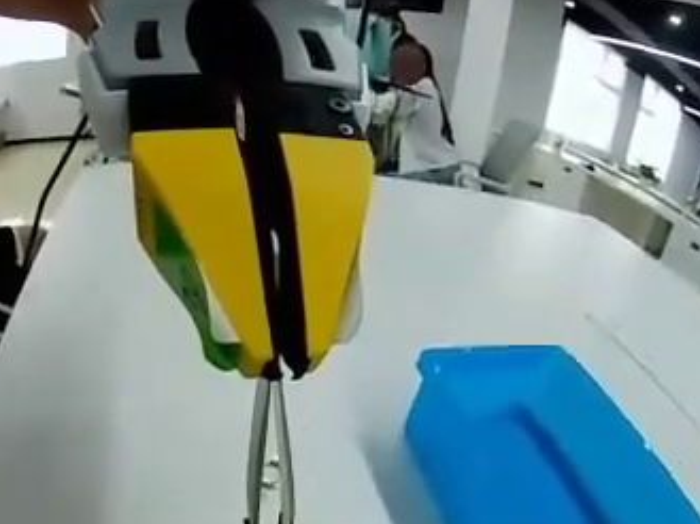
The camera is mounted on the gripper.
Q1. Estimate how far from the lens the container at pixel column 464, row 501 is.
[a] 12.5 cm [b] 27.0 cm [c] 39.5 cm [d] 18.4 cm
A1. [d]

Q2. Give me the depth of pixel column 611, row 461.
[a] 11.4 cm [b] 6.0 cm [c] 21.8 cm
A2. [c]

Q3. Does the camera see pixel column 18, row 137 at a greater distance than pixel column 213, row 131?
[a] Yes [b] No
A3. [a]

Q4. how far apart the container at pixel column 464, row 501 and pixel column 656, row 416
[a] 3.9 cm [b] 14.1 cm [c] 7.4 cm [d] 26.8 cm
A4. [d]

Q5. Say the depth of pixel column 560, row 84.
[a] 447.2 cm [b] 643.5 cm [c] 1332.5 cm [d] 926.0 cm
A5. [a]

Q6. How far are pixel column 611, row 461 and pixel column 418, row 120 from each other?
[a] 105.5 cm [b] 205.9 cm
A6. [b]

